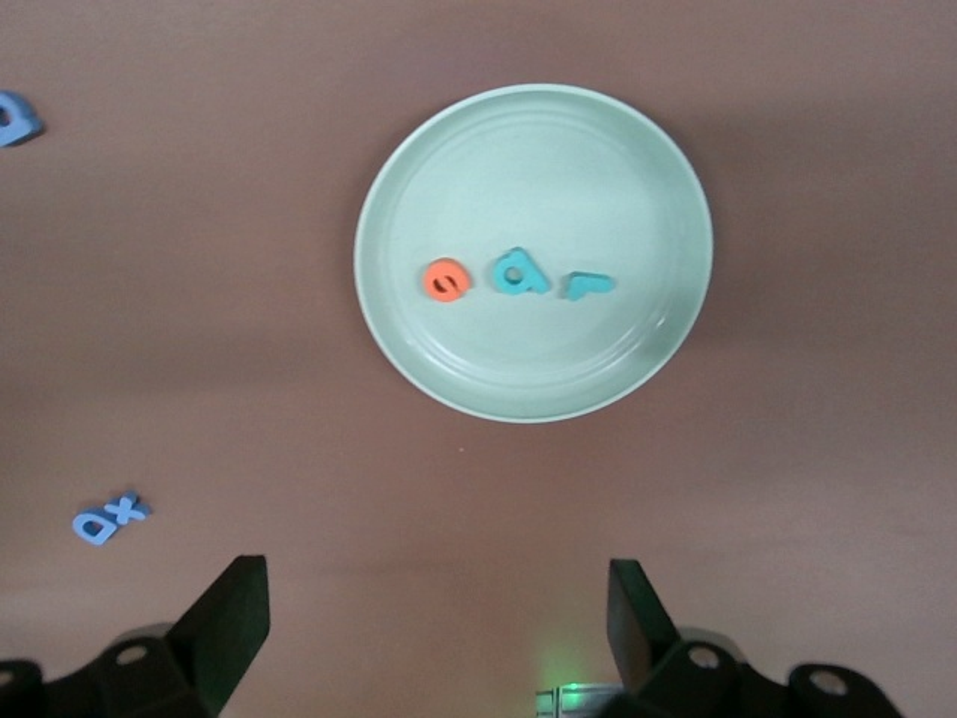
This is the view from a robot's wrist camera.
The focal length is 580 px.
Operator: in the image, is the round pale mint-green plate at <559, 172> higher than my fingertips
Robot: Yes.
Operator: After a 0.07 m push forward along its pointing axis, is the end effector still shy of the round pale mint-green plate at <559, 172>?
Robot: yes
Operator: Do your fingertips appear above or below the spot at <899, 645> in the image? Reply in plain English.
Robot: In the image, the fingertips are above the spot at <899, 645>.
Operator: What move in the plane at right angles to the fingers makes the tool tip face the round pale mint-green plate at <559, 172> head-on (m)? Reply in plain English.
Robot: Just 0.055 m to the right and 0.144 m up.
